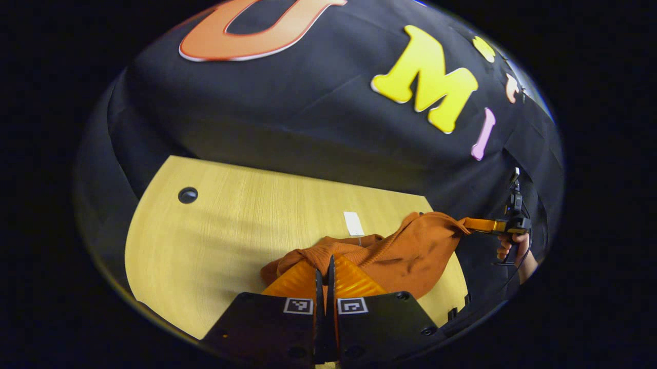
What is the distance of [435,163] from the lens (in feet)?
1.769

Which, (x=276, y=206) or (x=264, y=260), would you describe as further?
(x=276, y=206)

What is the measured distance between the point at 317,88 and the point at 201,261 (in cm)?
46.0

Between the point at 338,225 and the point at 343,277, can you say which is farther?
the point at 338,225

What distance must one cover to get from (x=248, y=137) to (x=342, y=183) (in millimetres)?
365

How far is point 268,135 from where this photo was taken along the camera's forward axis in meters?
0.352

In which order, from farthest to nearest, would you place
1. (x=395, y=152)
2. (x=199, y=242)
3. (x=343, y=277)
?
(x=395, y=152), (x=199, y=242), (x=343, y=277)

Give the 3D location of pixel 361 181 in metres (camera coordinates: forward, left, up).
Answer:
(0.564, -0.121, 0.027)

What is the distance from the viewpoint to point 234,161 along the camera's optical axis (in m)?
0.407

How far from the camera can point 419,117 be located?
0.370 m

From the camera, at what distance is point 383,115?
35.5 centimetres

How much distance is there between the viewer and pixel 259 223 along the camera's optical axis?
0.353 m

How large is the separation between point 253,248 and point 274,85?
0.382 meters

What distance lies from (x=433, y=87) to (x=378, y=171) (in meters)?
0.366

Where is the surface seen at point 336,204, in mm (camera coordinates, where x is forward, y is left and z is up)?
(496, -29, -57)

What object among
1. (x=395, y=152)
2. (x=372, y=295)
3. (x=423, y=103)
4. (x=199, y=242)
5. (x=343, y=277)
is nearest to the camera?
(x=372, y=295)

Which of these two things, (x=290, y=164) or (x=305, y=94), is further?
(x=290, y=164)

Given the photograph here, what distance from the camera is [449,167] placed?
578 millimetres

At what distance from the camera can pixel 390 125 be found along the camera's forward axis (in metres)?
0.382

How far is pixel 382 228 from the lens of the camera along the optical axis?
1.585 ft

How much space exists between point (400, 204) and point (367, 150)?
34.4 cm

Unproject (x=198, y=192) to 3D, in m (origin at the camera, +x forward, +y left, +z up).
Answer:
(0.335, 0.335, -0.014)

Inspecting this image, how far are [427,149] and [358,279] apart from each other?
54.2 cm
